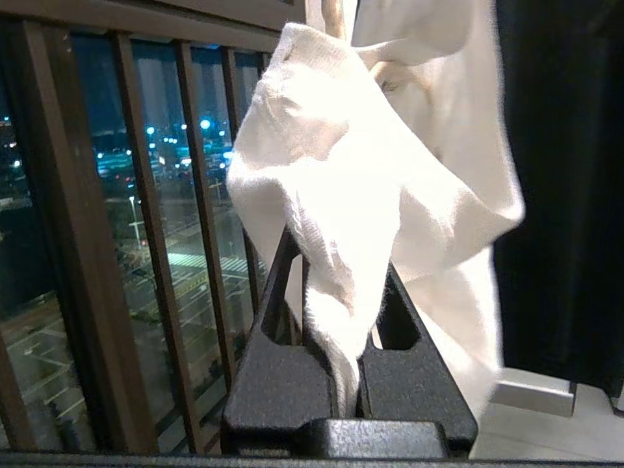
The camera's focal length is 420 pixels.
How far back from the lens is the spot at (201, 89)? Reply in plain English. The distance between the lens and the spot at (201, 89) is 73.1 centimeters.
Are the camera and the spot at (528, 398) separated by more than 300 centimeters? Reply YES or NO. NO.
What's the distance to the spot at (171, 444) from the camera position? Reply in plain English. The distance between the lens and the spot at (171, 444) is 72.5 centimeters.
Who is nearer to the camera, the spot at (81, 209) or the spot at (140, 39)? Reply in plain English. Checking the spot at (81, 209) against the spot at (140, 39), the one with less depth is the spot at (81, 209).
